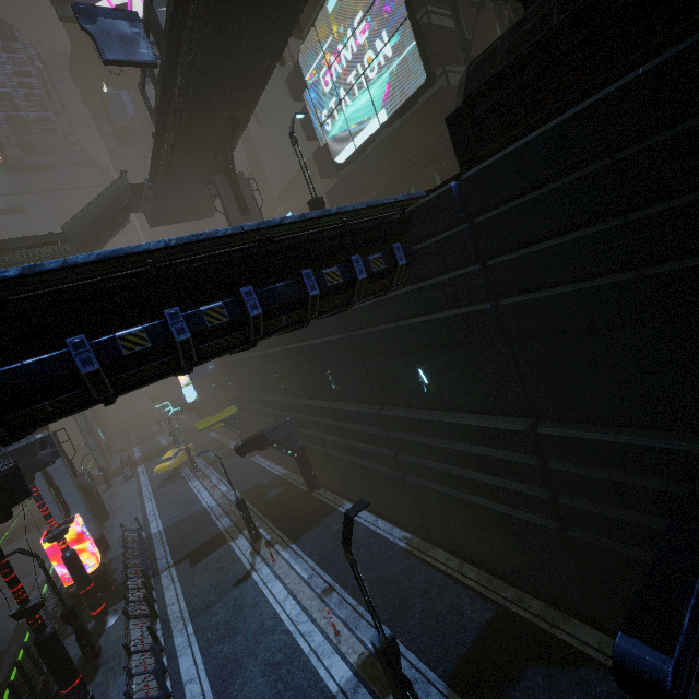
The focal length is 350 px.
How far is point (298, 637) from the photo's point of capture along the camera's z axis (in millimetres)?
12141

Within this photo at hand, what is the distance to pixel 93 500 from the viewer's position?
28969 millimetres

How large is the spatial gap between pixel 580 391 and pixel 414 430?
5668mm

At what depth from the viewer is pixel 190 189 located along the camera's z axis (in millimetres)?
29016

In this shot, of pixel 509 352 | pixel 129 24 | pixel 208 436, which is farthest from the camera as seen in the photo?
pixel 208 436

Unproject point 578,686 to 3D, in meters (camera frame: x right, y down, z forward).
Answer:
(5.38, 7.92, 8.22)

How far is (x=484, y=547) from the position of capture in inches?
463

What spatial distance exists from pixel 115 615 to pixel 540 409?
2107cm

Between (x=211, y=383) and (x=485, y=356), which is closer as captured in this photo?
(x=485, y=356)

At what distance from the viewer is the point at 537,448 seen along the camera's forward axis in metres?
8.58

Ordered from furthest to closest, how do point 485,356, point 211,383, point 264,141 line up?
point 264,141 → point 211,383 → point 485,356

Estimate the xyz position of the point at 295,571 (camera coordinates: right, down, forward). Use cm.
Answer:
(-238, 977, 1536)

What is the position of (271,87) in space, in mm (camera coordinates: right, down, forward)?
(-8037, -26920, 35969)

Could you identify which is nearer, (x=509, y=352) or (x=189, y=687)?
(x=509, y=352)

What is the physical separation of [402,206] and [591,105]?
4.08 m

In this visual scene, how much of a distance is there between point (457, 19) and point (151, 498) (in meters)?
39.0

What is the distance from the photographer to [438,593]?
11836 mm

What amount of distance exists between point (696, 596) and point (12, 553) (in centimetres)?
2035

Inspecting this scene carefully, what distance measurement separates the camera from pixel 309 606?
13203mm

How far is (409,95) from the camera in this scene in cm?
1889

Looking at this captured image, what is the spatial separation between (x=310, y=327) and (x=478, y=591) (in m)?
11.2

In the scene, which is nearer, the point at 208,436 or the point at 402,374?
the point at 402,374

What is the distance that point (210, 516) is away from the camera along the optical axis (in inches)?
918
